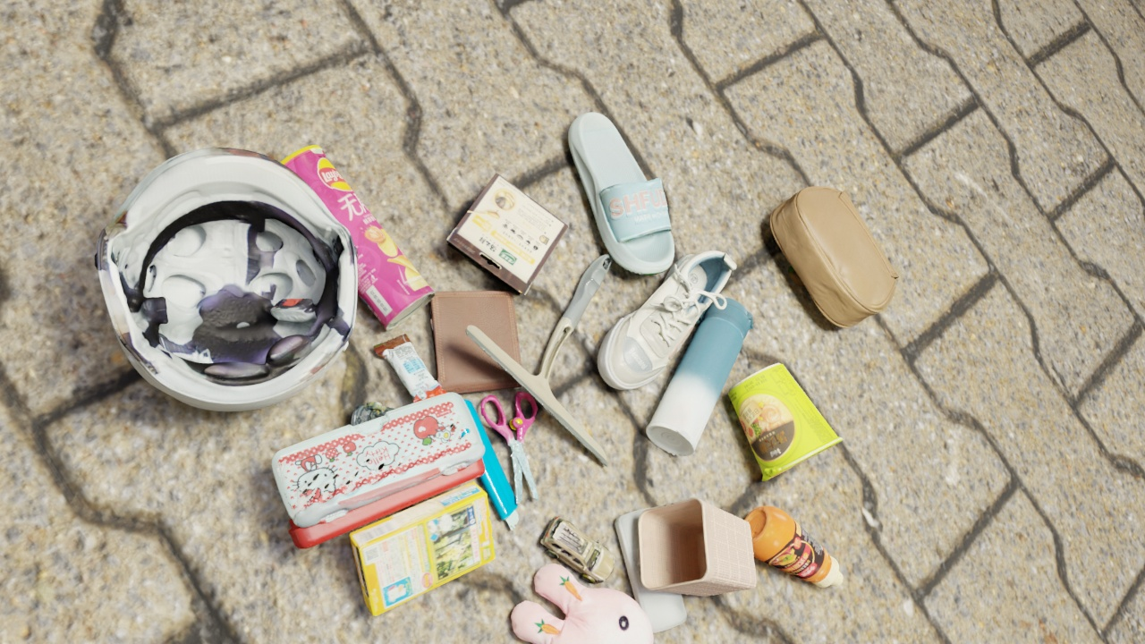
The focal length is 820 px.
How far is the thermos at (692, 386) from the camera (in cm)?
104.3
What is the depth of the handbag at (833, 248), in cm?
117.9
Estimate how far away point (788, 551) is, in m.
0.982
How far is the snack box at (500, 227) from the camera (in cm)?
99.9
